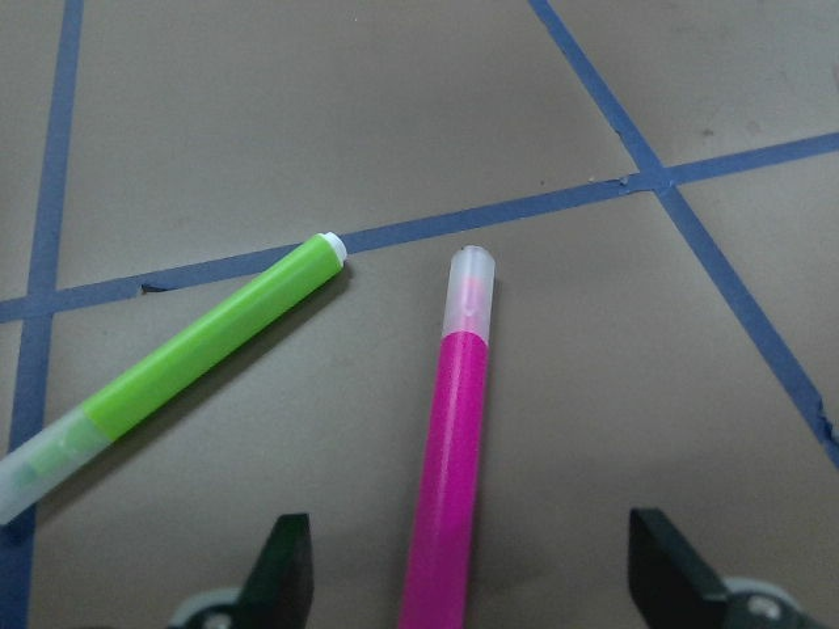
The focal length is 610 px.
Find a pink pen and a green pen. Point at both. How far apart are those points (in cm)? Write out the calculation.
Pink pen: at (438, 560), depth ~ 15.7 cm
Green pen: at (129, 399), depth ~ 18.3 cm
Gap in the image plane ~ 10.0 cm
Depth gap = 18.3 - 15.7 = 2.6 cm
Distance = sqrt(gap in the image plane**2 + depth gap**2) = sqrt(10.0**2 + 2.6**2) = 10.3 cm
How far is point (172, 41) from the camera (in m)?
0.31
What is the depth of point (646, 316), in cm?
21.1
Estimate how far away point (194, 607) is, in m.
0.16
